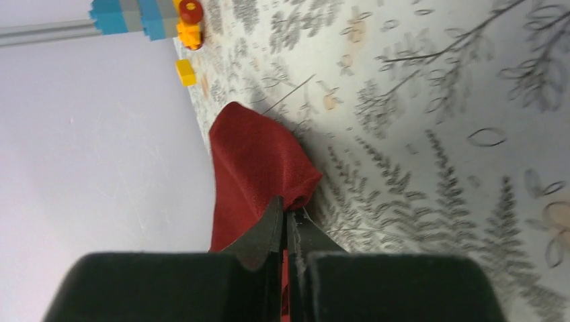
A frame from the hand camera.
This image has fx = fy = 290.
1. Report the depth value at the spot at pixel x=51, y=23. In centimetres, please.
62.6 cm from the camera.
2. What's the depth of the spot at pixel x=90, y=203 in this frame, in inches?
Close to 27.7 in.
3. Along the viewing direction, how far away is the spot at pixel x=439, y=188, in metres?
The depth is 0.105 m.
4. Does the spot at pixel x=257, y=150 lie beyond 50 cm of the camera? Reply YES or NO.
NO.
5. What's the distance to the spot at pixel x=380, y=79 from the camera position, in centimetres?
It's about 11.5 cm away.
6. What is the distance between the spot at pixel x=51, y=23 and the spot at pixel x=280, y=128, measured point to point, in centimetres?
~71.8 cm
